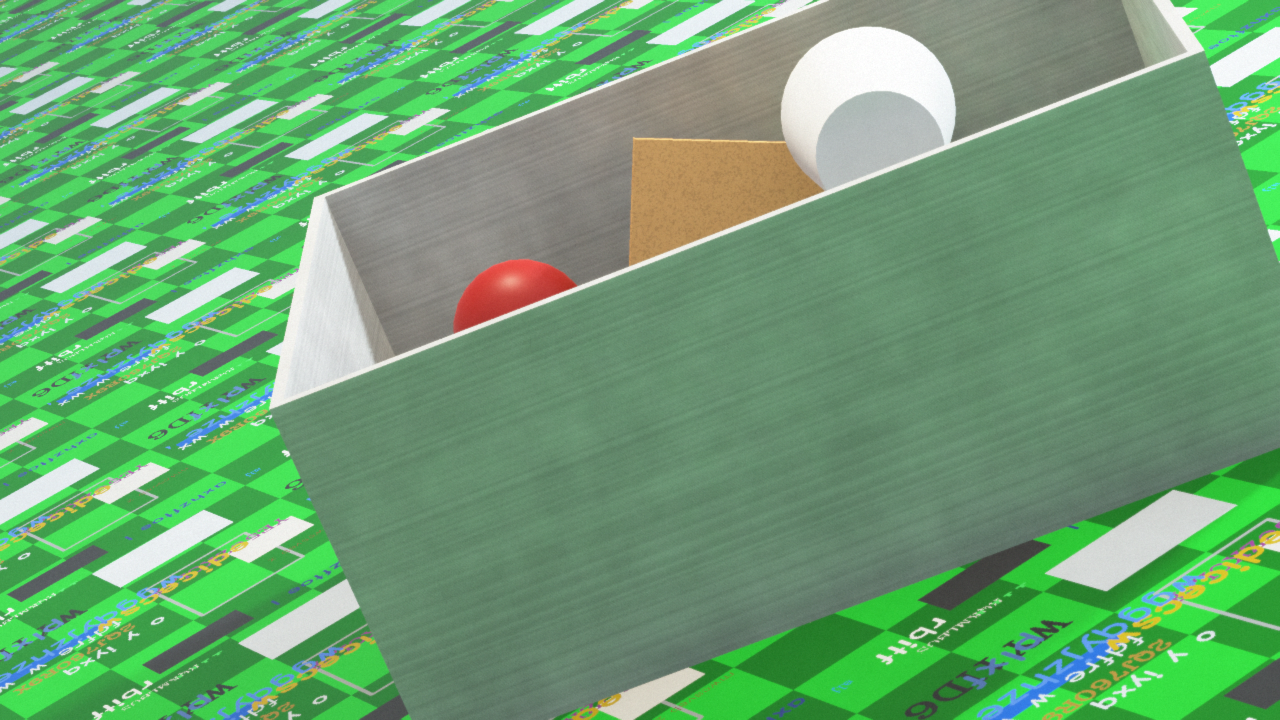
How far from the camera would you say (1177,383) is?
1470mm

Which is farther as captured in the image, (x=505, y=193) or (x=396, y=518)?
(x=505, y=193)

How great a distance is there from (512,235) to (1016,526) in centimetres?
36.3

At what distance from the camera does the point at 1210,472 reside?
4.864ft

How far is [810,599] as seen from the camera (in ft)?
4.911

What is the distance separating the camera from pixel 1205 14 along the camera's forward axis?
2058 millimetres

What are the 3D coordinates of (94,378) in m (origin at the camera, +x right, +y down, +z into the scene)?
(-0.339, 0.012, 2.252)

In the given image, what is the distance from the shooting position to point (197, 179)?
103.53 inches

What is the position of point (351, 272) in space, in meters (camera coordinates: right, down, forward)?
(-0.138, -0.042, 1.736)

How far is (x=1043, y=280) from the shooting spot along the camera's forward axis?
1454 mm

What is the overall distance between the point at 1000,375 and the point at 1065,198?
0.078 m

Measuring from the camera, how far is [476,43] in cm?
268.4

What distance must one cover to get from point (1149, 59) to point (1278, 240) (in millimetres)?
105

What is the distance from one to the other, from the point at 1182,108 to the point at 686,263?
0.675 feet

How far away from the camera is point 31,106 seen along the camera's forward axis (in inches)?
122.31

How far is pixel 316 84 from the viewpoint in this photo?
276.4cm

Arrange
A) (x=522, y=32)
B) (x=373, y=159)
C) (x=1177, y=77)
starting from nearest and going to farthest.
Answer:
1. (x=1177, y=77)
2. (x=373, y=159)
3. (x=522, y=32)

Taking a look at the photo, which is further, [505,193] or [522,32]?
[522,32]

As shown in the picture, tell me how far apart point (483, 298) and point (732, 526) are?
17.6cm

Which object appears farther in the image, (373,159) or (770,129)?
(373,159)

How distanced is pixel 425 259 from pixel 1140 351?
42.3 cm

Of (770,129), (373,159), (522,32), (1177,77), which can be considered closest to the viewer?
(1177,77)

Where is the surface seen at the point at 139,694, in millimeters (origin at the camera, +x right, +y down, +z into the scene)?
(-238, 159, 1721)
